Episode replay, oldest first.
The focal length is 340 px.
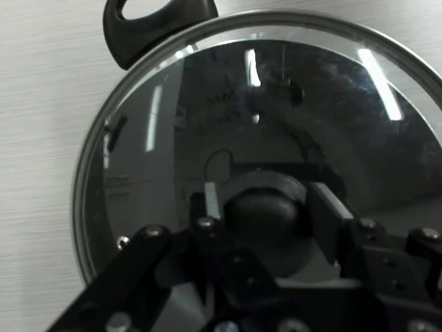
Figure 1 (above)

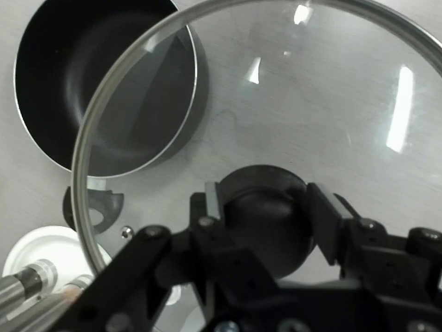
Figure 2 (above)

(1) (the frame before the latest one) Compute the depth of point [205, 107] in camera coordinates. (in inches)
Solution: I'd estimate 8.8 inches.
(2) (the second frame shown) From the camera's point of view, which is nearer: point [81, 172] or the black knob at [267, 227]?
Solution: The black knob at [267, 227] sits closer.
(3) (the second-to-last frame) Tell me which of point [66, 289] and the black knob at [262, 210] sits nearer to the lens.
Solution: The black knob at [262, 210] is in front.
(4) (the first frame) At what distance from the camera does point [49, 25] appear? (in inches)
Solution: It's 14.0 inches away.
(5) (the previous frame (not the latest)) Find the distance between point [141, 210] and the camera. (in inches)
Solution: 9.0 inches, roughly.
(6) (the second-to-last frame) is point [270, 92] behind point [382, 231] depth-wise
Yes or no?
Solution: Yes
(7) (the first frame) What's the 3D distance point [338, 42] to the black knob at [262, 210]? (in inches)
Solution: Approximately 4.7 inches.
